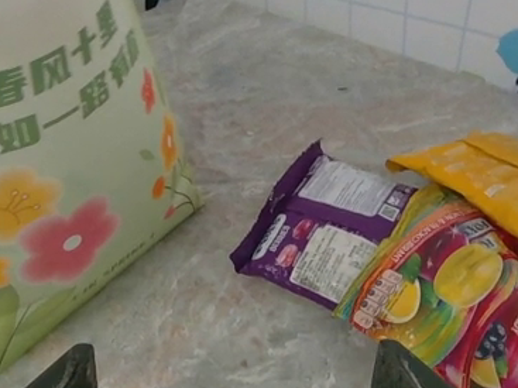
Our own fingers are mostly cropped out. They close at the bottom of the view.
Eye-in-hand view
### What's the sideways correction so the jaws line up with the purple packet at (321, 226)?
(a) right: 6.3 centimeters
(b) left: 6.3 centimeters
a

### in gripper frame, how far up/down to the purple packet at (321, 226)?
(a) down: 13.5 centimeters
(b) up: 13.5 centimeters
a

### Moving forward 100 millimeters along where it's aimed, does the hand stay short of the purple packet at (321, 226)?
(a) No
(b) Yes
b

